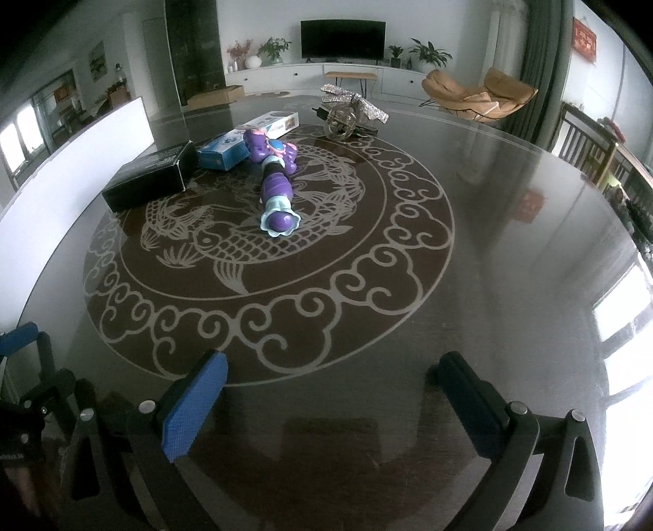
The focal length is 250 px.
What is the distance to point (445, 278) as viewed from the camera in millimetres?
135

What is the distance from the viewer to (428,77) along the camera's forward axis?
137.4 cm

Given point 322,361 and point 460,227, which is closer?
point 322,361

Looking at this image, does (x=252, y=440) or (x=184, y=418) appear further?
(x=252, y=440)

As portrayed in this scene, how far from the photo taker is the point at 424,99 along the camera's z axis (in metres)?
1.94

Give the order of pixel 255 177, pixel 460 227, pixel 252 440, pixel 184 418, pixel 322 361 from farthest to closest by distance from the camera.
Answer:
pixel 255 177, pixel 460 227, pixel 322 361, pixel 252 440, pixel 184 418

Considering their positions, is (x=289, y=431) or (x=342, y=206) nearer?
(x=289, y=431)

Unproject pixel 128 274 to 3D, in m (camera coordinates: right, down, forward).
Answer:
(-0.145, -0.004, 0.137)

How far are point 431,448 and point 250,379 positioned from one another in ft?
0.28

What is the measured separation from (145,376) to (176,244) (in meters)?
0.09

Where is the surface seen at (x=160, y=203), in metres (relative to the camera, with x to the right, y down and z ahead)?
(-0.157, -0.071, 0.185)

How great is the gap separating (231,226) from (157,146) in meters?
0.32

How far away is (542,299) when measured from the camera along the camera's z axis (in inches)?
4.92

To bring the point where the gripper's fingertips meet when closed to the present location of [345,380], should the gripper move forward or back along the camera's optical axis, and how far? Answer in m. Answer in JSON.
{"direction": "back", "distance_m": 0.026}

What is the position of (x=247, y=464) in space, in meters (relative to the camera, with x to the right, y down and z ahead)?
(-0.034, 0.076, 0.079)

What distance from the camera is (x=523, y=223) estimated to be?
171 millimetres

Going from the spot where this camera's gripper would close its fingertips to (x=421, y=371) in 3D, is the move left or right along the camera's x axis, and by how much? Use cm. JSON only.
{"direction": "right", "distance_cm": 4.0}

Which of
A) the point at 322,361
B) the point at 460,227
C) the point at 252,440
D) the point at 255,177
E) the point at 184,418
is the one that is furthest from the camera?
the point at 255,177

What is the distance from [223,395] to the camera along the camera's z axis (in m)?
0.10

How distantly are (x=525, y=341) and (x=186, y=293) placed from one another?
19.8 cm

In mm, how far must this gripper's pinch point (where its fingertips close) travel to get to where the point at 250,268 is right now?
64

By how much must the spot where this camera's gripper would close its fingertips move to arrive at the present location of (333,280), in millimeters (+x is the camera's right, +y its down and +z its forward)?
(0, -36, 4)

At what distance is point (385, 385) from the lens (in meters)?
0.10

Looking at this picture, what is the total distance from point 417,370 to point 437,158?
223mm

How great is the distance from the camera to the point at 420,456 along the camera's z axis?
81 mm

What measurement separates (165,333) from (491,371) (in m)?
0.17

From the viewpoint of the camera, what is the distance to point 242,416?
0.09m
